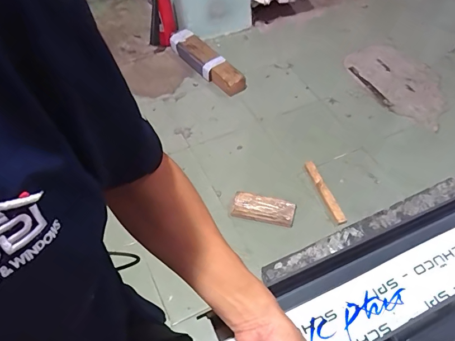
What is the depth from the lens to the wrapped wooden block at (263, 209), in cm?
161.7
